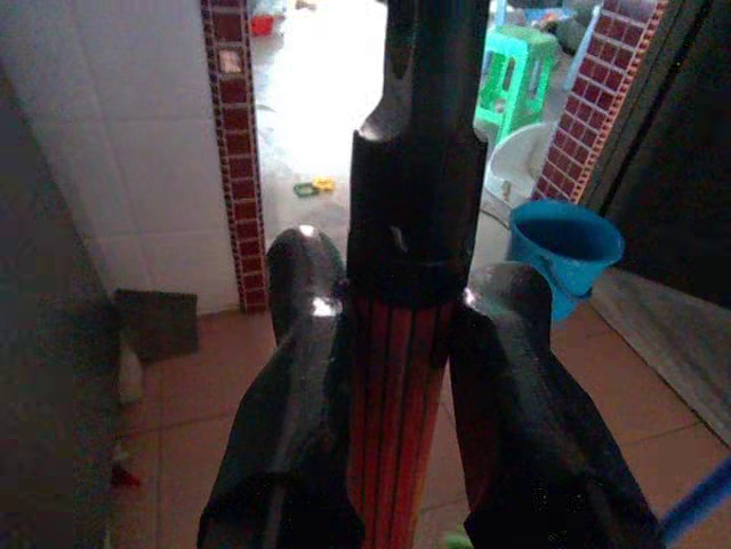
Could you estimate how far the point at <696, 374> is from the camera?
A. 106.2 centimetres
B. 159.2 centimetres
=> A
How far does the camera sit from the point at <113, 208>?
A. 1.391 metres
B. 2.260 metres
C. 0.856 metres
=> C
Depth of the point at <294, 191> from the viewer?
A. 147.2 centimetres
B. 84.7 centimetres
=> A
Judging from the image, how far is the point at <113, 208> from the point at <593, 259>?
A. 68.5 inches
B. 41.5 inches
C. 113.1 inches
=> B
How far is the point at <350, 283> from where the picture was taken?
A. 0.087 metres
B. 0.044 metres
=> A
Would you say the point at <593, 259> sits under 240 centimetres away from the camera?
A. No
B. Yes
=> B
